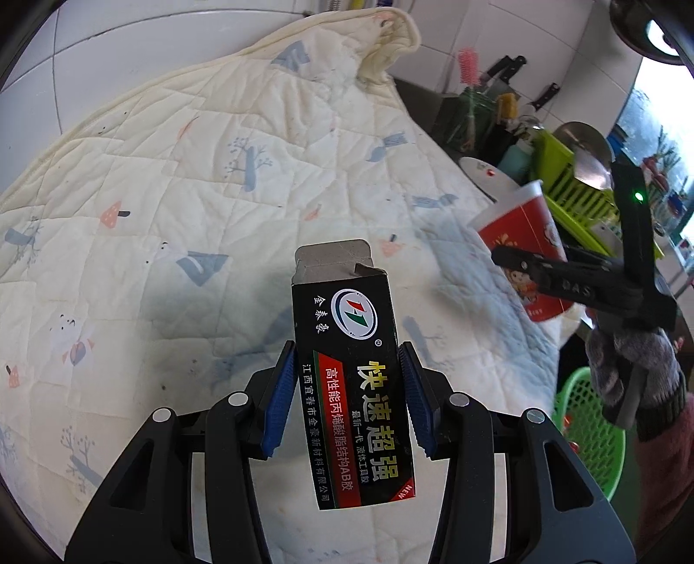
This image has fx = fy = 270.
Operator: Not the pixel distance, the real one: how far is the cream quilt located at (195, 174) from the cup located at (536, 230)? In mm, please. Digits only.
Robot: 319
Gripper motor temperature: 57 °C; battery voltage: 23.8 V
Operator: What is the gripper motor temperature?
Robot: The gripper motor temperature is 57 °C.
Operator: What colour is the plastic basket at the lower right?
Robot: The plastic basket at the lower right is green.
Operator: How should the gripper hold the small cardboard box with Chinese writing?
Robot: Grip it gently by its sides so the thin cardboard doesn't get crushed.
Operator: I want to know how far the cream quilt located at (195, 174) is from the camera. In mm, please. Digits only.
Robot: 221
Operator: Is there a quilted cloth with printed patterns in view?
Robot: Yes, a quilted cloth with printed patterns is spread out in the photo.
